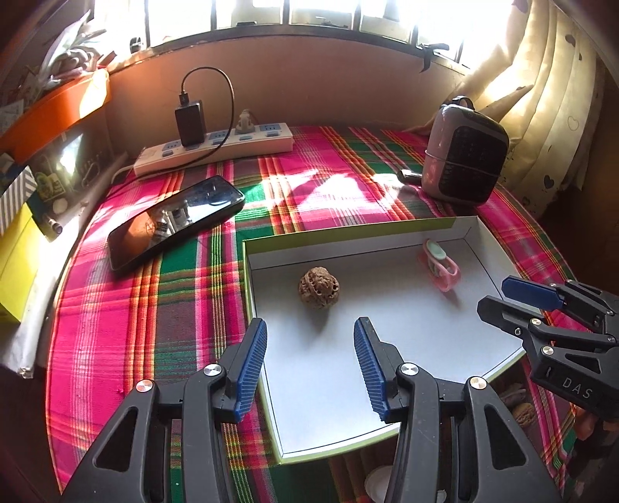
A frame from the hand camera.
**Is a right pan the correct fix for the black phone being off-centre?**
no

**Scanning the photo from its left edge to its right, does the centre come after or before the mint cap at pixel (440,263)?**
before

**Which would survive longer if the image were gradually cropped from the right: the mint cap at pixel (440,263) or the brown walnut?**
the brown walnut

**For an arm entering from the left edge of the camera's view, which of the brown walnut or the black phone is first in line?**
the black phone

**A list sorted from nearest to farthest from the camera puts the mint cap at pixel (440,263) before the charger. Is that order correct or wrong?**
correct

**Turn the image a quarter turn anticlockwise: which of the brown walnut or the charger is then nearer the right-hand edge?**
the brown walnut

